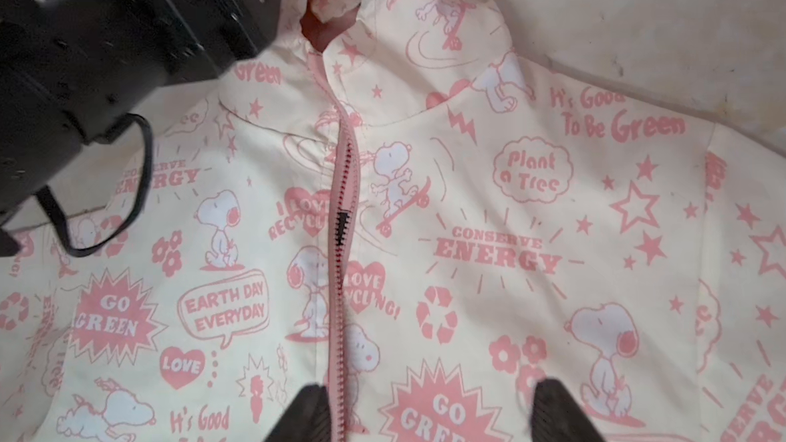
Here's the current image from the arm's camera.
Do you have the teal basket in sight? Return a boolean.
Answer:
False
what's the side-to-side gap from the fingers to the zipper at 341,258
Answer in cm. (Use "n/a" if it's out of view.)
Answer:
Left by 5.5 centimetres.
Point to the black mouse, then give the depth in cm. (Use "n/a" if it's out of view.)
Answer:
n/a
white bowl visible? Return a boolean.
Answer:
False
